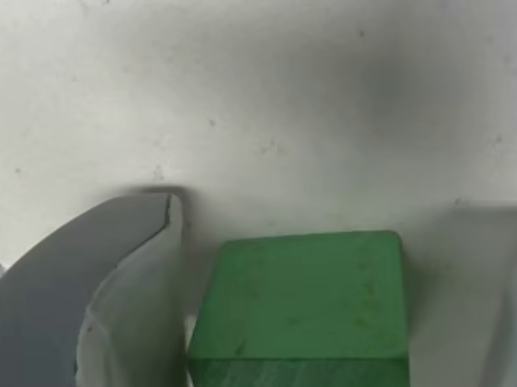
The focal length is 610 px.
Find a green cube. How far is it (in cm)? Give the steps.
Pixel: (296, 354)
Endpoints: (190, 348), (406, 337)
Size in pixels = √((406 − 190)² + (348 − 337)²) = 216 px
Real size ≈ 3.9 cm
Distance = focal length × real size ÷ size in pixels = 610 × 3.9 ÷ 216 = 11.0 cm
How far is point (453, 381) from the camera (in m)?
0.153
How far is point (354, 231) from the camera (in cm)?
13.5
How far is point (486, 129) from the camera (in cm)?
11.5
